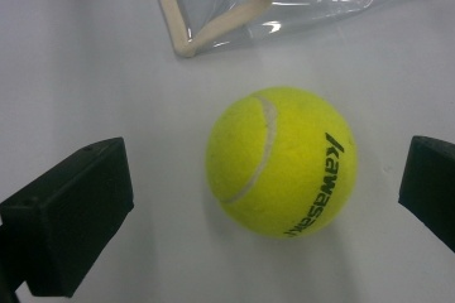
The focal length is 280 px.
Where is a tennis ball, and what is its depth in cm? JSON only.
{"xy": [281, 154], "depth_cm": 9.5}
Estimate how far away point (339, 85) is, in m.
0.171
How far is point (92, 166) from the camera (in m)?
0.071
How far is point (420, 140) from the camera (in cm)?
8.0
